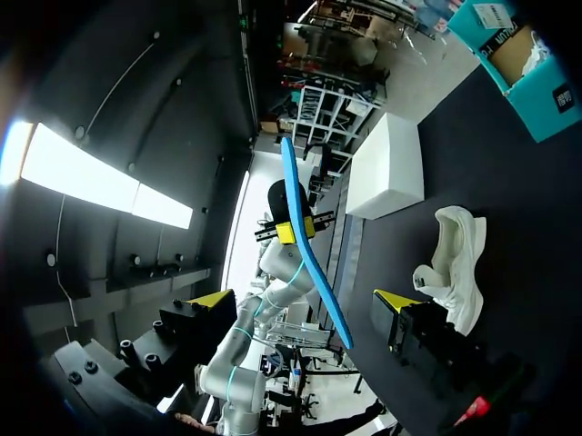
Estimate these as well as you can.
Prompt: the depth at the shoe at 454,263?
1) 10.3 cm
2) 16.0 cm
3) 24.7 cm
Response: 3)

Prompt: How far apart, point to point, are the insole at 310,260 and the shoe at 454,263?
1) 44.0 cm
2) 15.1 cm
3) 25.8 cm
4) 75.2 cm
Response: 3)

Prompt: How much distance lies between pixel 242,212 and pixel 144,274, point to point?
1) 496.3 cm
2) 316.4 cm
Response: 2)

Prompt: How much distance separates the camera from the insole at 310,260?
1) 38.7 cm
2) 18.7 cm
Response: 2)

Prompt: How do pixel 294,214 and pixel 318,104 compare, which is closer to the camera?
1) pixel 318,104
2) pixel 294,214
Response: 2)

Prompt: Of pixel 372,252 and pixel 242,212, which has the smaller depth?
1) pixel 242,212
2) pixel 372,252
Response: 2)

